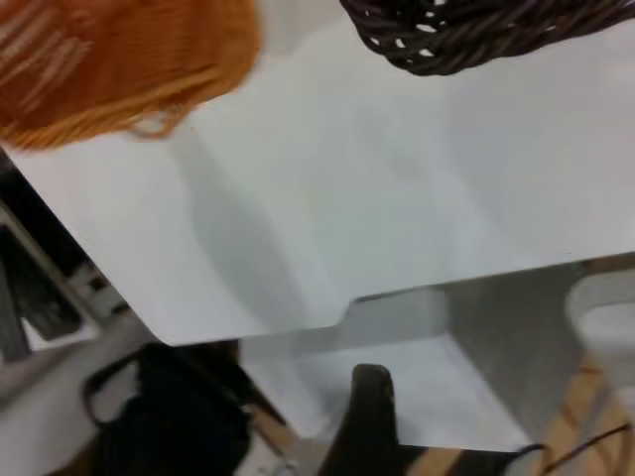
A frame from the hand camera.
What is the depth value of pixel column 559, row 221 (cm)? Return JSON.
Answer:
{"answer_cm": 37.9}
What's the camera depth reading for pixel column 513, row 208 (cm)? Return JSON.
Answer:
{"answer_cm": 39.5}
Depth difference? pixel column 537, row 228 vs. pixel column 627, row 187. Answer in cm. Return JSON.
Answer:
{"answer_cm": 5.3}
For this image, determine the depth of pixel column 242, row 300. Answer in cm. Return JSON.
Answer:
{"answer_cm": 71.0}
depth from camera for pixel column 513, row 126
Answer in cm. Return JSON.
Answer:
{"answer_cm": 36.2}
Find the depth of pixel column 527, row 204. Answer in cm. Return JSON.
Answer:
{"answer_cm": 38.6}
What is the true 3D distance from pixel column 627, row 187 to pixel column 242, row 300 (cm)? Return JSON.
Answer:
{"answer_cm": 46.2}
